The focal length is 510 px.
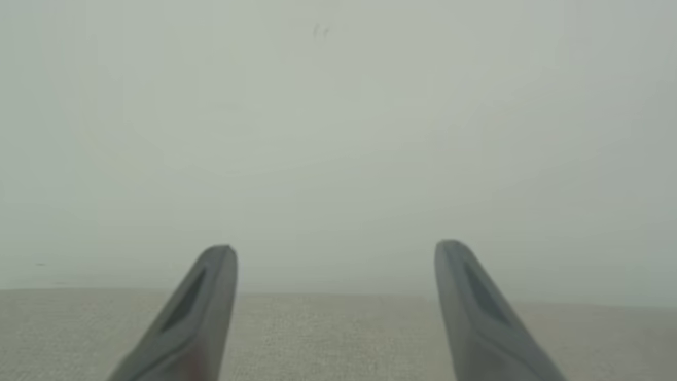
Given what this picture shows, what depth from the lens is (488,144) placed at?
63.5cm

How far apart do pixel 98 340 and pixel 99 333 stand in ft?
0.048

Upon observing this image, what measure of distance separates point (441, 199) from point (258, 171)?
0.240 m

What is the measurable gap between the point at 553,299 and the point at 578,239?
96 mm

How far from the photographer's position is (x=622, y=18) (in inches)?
23.15

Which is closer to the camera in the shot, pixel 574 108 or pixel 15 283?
pixel 574 108

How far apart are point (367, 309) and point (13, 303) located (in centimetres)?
34.6

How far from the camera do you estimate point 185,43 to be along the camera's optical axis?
60.1 centimetres

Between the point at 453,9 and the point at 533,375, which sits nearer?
the point at 533,375

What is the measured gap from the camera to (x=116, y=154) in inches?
25.33

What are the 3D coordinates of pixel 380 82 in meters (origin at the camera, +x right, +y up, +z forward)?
(0.050, 0.129, 0.612)

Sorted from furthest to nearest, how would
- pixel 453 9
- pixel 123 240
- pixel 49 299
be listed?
pixel 123 240, pixel 453 9, pixel 49 299

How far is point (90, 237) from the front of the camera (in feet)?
2.232

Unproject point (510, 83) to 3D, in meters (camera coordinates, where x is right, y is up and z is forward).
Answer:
(0.209, 0.129, 0.612)

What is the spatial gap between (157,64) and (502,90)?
0.412 metres

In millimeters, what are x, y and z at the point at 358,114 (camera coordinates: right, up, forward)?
(25, 92, 624)

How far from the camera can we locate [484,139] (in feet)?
2.077

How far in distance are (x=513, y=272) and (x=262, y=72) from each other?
16.87 inches

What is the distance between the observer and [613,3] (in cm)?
58.4

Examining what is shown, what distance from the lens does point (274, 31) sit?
59.5cm

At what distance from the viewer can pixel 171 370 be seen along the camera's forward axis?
0.073 metres

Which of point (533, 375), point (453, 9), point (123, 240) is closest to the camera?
point (533, 375)
